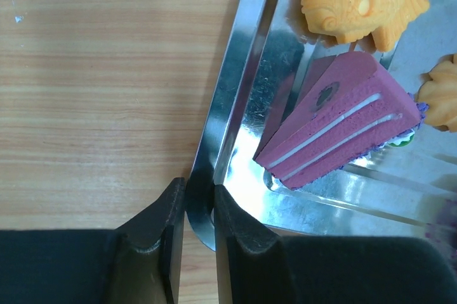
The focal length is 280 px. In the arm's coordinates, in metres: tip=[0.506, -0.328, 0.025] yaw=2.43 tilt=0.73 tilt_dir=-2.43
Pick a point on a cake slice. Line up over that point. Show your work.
Cake slice: pixel (334, 121)
Going straight down, the gripper lands at: (200, 188)
Offset right in the picture ≈ 0.056 m
Offset up in the picture ≈ 0.038 m
Picture right, in the arm's axes = (cos(yaw), sin(yaw)) = (cos(2.43), sin(2.43)) = (-0.757, 0.653)
Picture up, in the arm's axes = (-sin(yaw), cos(yaw)) = (-0.653, -0.757)
Move = offset right × picture right + offset up × picture up = 0.056 × (-0.757, 0.653) + 0.038 × (-0.653, -0.757) = (-0.067, 0.008) m
New position = tip + move = (0.506, -0.328) + (-0.067, 0.008) = (0.439, -0.320) m
Length of the move = √((-0.067)² + 0.008²) = 0.067 m
Lined up to begin with (within 0.02 m)? 0.067 ≥ 0.02, so no
